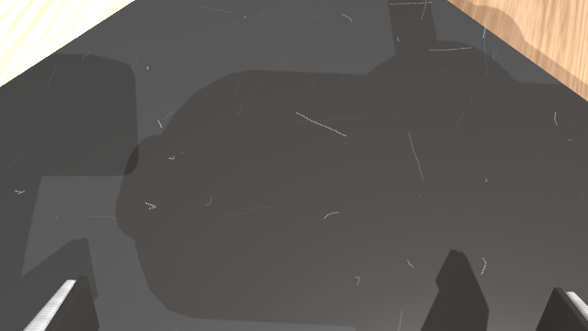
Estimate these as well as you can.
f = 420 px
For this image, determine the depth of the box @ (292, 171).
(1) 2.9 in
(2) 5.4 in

(2) 5.4 in

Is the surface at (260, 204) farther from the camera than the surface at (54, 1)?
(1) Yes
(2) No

(2) No

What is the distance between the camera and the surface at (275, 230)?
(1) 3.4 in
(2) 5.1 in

(2) 5.1 in

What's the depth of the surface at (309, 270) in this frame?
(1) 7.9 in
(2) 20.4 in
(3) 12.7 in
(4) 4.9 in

(4) 4.9 in

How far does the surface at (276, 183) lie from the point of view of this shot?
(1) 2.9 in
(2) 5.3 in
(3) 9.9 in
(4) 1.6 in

(2) 5.3 in

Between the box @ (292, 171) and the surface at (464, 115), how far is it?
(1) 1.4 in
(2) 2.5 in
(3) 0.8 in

(2) 2.5 in

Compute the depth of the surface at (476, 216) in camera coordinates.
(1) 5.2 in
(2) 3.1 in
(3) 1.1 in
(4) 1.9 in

(1) 5.2 in

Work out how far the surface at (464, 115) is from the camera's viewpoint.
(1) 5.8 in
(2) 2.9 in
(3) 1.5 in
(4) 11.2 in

(1) 5.8 in

